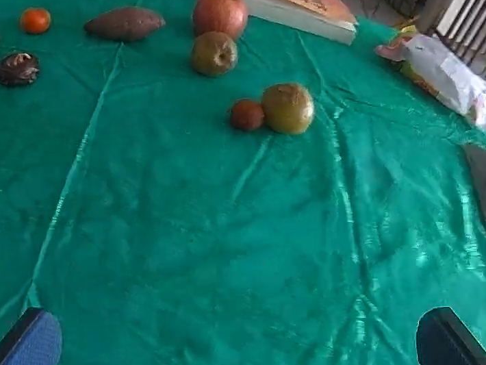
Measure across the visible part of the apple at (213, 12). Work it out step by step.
Real size: about 6.5 cm
Endpoints: (193, 11), (248, 16)
Size in pixels = sqrt((248 - 193)^2 + (16 - 11)^2) = 55 px
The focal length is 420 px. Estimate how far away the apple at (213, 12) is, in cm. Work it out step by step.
Depth = focal length * real size / size in pixels = 420 * 6.5 / 55 = 49.6 cm
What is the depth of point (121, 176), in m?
0.319
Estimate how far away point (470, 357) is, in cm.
7.9
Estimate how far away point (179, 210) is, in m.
0.314
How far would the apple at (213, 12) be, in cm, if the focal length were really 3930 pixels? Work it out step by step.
Depth = focal length * real size / size in pixels = 3930 * 6.5 / 55 = 464.5 cm
